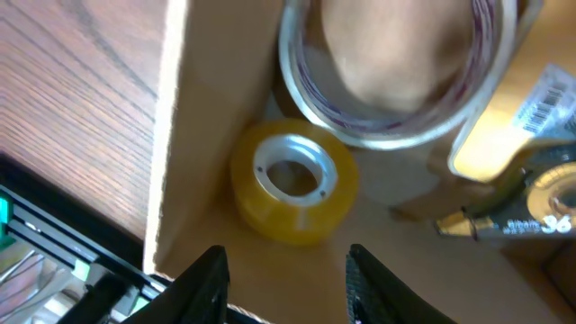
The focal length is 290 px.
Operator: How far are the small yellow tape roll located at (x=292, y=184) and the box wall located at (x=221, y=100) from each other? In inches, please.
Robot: 2.2 in.
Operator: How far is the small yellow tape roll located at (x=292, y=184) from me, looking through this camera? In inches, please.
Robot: 5.4 in.
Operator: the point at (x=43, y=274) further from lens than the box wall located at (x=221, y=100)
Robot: Yes.
